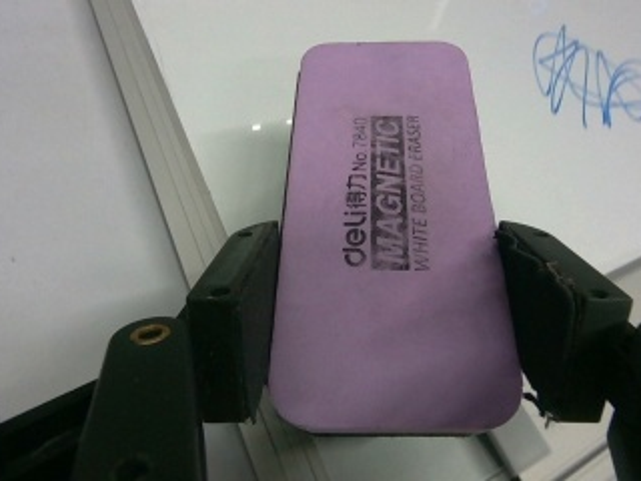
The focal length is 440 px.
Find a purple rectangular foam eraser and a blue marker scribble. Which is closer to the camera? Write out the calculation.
Purple rectangular foam eraser: pixel (395, 355), depth ≈ 8.6 cm
Blue marker scribble: pixel (627, 87), depth ≈ 25.6 cm
Comparison: 8.6 < 25.6
Closer: purple rectangular foam eraser
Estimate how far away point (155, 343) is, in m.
0.067
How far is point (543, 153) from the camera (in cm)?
20.9
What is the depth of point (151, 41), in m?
0.193
